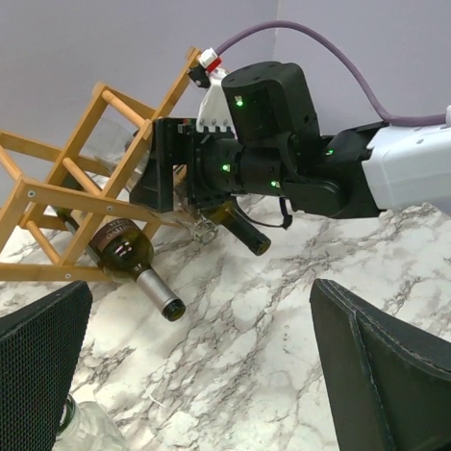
If the wine rack at <37, 194> slid sideways at a constant speed, which way, left or right, would get it out of the photo later?
Answer:
right
Suppose the image is cut down the middle and the two halves trade places. Would the part of the wine rack at <37, 194> then sit in the right-hand half?
Answer:
yes
Seen from the camera, to align the gripper with the bottle at <89, 439>, should I move the bottle at <89, 439> left or right?
Answer:
right
